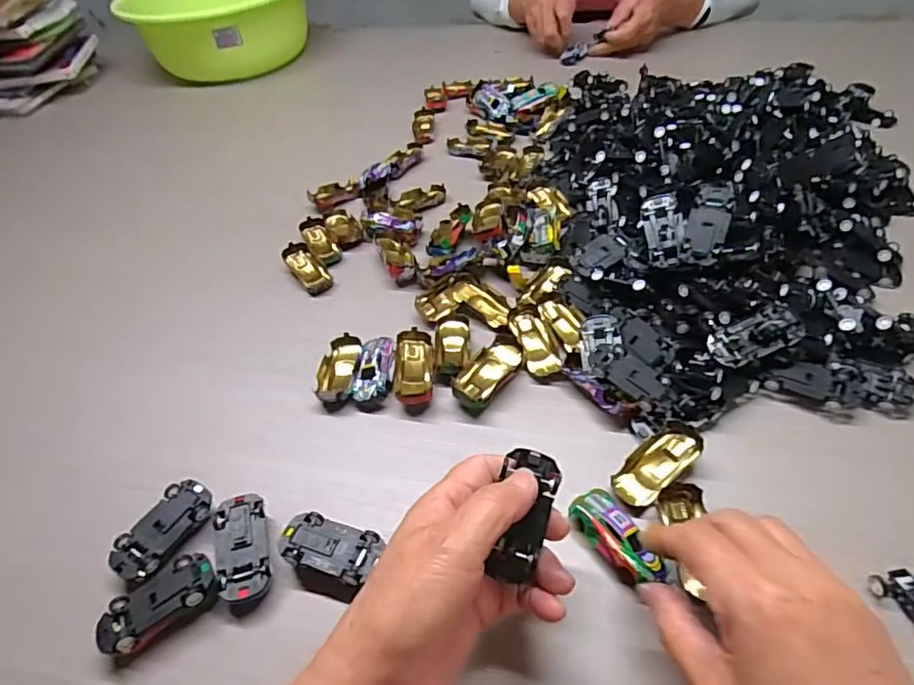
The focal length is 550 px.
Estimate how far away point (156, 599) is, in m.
0.312
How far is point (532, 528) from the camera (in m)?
0.279
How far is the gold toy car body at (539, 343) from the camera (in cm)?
44.1
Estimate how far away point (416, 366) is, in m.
0.419
